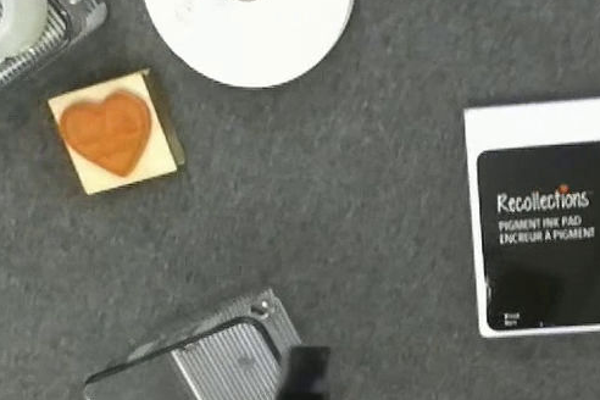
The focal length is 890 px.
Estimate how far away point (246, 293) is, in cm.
50.4
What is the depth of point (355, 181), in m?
0.475
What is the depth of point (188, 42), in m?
0.432
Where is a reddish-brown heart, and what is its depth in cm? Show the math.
Pixel: (106, 128)
Edge pixels: (72, 105), (146, 146)
Span in pixels = √((146 - 72)² + (146 - 105)²) = 85 px
Actual span ≈ 4.0 cm
Depth = focal length × actual span / span in pixels = 890 × 4.0 / 85 = 41.9 cm
